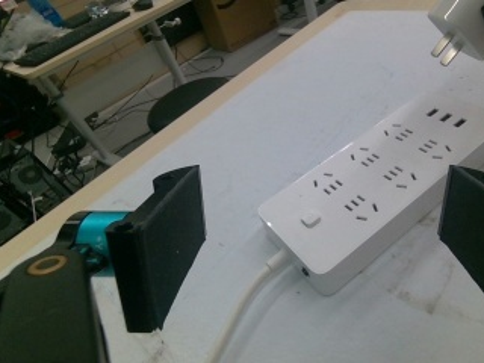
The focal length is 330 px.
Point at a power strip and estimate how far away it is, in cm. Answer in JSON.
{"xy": [384, 188], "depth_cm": 25.2}
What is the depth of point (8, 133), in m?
2.10
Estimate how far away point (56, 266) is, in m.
0.06
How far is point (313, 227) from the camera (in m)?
0.24
